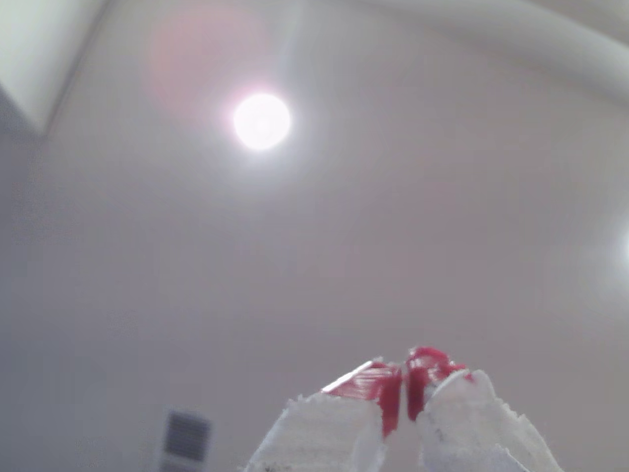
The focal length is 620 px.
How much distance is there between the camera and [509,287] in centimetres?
125.0

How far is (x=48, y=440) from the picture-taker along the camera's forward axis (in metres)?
1.090

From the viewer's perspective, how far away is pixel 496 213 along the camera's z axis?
1.277 meters

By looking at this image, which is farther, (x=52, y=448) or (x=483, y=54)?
(x=483, y=54)

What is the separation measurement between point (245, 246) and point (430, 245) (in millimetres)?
377

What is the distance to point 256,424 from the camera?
1.145 m

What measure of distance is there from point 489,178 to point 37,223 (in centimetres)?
98.3

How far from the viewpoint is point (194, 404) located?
1.141 meters

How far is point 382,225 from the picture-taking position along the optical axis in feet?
4.087

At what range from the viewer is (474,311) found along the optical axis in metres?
1.233

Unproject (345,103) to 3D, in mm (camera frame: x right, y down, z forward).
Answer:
(64, -283, 1287)

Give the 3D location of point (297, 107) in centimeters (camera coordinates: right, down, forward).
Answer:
(-3.7, -27.1, 127.4)

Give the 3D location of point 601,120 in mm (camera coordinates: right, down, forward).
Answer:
(705, -290, 1353)

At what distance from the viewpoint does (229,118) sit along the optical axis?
1257 millimetres

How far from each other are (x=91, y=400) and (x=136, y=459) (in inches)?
5.82

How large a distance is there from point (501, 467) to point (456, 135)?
1.280 meters

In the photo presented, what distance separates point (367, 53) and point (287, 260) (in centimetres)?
49.6

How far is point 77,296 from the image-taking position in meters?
1.155

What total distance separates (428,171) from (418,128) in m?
0.097
